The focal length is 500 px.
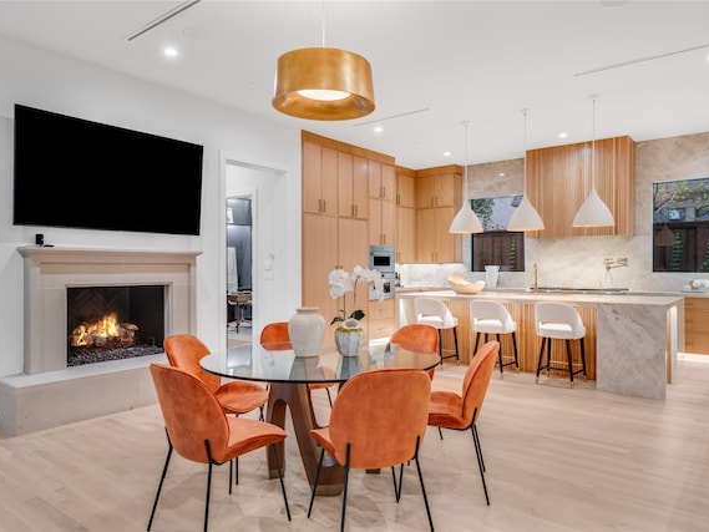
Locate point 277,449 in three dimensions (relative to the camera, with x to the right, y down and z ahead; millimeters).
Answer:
(-425, 1009, 2772)

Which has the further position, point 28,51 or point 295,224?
point 295,224

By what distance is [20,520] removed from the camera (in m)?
2.47

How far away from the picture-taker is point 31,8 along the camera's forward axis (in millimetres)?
3484

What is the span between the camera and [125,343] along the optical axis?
498 cm

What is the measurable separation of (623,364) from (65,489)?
452 cm

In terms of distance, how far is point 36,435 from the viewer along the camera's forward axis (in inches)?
145

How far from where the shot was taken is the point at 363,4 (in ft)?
11.0

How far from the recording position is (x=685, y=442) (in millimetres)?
3393

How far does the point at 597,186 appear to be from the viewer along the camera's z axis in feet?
22.8

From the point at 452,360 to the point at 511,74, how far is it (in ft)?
11.1

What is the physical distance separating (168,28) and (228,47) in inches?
19.2

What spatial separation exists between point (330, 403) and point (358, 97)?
96.6 inches

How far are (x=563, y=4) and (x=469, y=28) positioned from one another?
664 millimetres

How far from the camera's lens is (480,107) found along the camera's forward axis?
18.3ft

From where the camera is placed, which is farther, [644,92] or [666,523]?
[644,92]

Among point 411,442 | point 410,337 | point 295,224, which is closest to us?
point 411,442

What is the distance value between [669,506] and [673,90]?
13.8 ft

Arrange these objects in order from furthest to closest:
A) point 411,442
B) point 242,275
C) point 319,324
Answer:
point 242,275 → point 319,324 → point 411,442

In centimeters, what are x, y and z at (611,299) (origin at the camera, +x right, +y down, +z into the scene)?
(259, 34, 502)

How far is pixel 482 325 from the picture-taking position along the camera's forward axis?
17.2 feet

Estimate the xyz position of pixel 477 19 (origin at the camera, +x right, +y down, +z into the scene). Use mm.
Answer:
(885, -1768, 3578)
